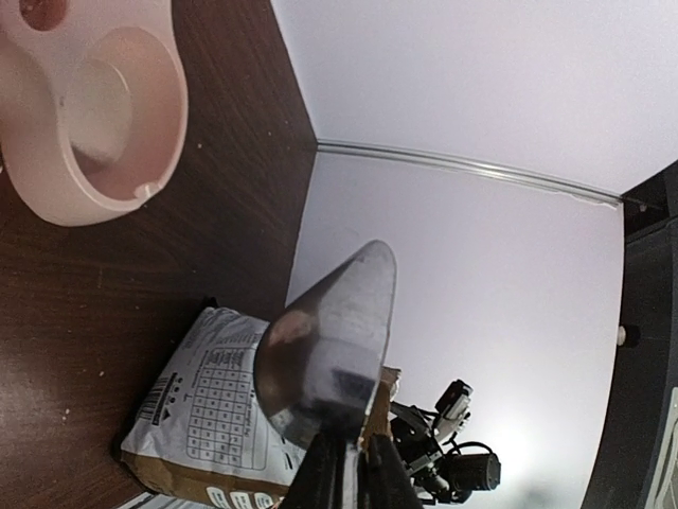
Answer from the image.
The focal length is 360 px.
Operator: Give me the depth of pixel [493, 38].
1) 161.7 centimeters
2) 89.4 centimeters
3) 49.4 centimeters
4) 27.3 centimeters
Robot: 3)
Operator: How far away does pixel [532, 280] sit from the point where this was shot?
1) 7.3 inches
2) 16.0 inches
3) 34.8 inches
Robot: 3)
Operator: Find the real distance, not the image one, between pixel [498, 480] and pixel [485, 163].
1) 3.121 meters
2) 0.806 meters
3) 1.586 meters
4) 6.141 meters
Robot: 2)
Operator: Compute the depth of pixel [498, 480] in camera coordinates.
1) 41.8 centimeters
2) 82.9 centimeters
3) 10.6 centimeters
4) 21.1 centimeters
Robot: 1)
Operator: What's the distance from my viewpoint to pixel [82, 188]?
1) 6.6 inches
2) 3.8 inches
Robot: 1)
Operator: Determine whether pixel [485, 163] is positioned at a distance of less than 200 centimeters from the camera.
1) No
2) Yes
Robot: 2)
